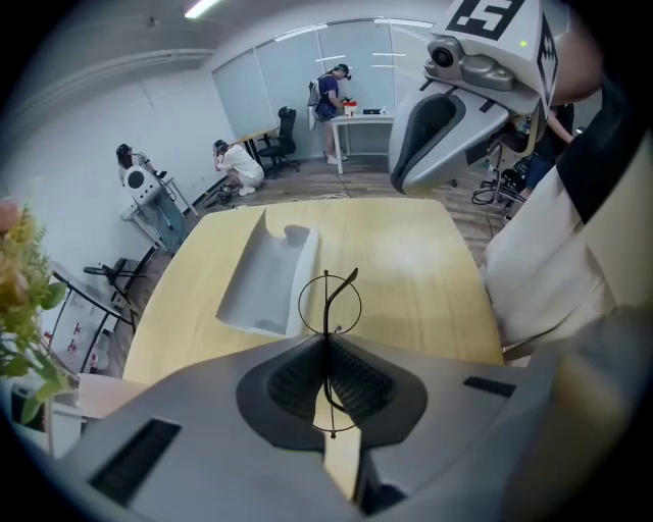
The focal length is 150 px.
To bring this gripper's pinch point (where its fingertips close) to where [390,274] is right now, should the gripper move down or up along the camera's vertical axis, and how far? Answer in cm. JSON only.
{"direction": "up", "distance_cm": 3.1}

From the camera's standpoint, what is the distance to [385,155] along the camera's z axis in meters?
2.515

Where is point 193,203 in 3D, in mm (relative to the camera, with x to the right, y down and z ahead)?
(-2470, -1036, 2315)

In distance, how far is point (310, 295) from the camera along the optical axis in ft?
0.653

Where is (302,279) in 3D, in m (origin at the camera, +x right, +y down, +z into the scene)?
(-0.028, 0.028, 0.198)

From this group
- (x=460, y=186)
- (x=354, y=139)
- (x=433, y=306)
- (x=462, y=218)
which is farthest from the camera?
(x=354, y=139)

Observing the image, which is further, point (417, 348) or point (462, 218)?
point (462, 218)

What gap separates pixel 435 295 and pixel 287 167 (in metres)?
3.108

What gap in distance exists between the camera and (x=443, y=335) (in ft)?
0.467

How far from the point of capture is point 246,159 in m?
1.883

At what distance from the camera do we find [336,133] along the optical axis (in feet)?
5.699

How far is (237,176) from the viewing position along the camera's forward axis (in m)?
2.001

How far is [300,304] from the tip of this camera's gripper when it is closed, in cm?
8.0

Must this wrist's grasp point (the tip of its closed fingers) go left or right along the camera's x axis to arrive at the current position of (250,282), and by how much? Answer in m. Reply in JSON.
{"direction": "left", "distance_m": 0.113}

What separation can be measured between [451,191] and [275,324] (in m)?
2.378

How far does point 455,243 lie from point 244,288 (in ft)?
1.098

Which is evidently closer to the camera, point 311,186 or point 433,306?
point 433,306

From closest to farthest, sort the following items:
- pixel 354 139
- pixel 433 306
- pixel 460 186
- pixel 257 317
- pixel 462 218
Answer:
pixel 433 306 → pixel 257 317 → pixel 462 218 → pixel 460 186 → pixel 354 139

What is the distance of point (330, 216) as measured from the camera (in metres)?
0.291

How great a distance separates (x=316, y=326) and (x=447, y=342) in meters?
0.155

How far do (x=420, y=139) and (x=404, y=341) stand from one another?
20.1 centimetres

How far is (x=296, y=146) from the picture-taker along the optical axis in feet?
8.629

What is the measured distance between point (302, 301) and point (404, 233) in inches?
7.59

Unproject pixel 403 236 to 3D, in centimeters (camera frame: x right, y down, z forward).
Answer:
(13.0, -3.7, 23.7)

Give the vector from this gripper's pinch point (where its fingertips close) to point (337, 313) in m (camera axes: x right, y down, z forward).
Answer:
(0.007, 0.013, 0.070)

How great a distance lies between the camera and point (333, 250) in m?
0.239

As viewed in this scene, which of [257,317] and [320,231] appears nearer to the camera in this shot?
[257,317]
